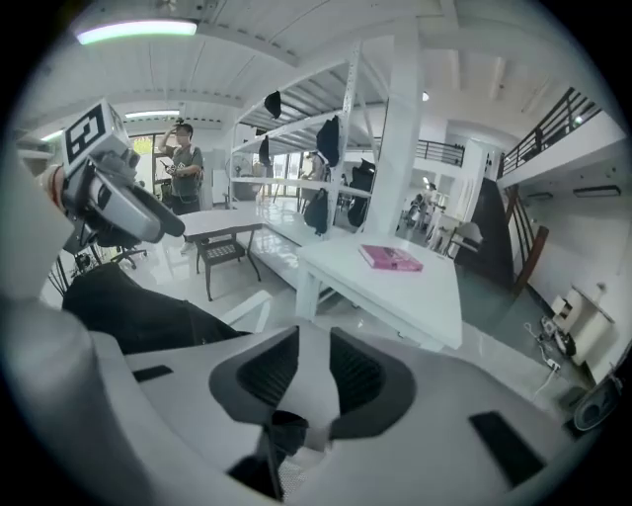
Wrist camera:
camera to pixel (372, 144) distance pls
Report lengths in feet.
Its depth is about 3.0 feet.

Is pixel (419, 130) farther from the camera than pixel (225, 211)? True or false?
false

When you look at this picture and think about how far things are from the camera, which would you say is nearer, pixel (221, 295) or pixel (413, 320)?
That would be pixel (413, 320).

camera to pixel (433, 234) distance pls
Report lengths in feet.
About 8.2 feet.

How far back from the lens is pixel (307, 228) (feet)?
Its depth is about 4.5 feet.

